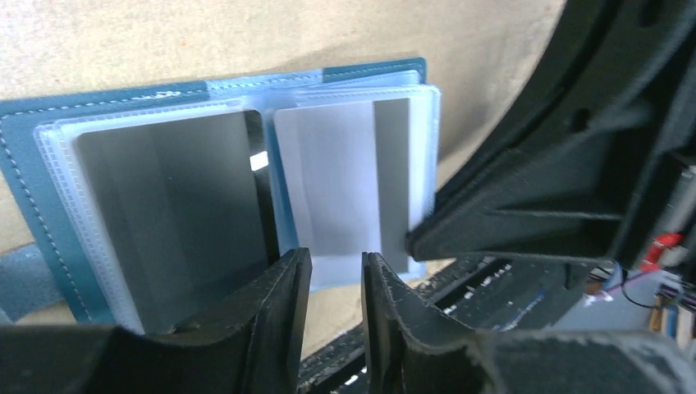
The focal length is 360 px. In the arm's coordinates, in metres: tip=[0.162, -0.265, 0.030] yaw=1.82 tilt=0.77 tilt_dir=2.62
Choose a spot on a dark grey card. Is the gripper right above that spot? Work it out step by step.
Dark grey card: at (182, 196)
Spot straight below the gripper: (324, 249)
Gap right in the image ≈ -0.052 m
Gap up in the image ≈ 0.031 m
Image right, in the arm's axes = (cos(yaw), sin(yaw)) = (cos(1.82), sin(1.82)) = (-0.247, 0.969)
Image up, in the arm's axes = (-sin(yaw), cos(yaw)) = (-0.969, -0.247)
Move = gap right · image right + gap up · image up = -0.052 · (-0.247, 0.969) + 0.031 · (-0.969, -0.247) = (-0.017, -0.058) m
New position = tip + move = (0.162, -0.265) + (-0.017, -0.058) = (0.145, -0.323) m
Length of the move = √((-0.017)² + (-0.058)²) = 0.060 m
Lined up (within 0.02 m)? 0.060 ≥ 0.02, so no
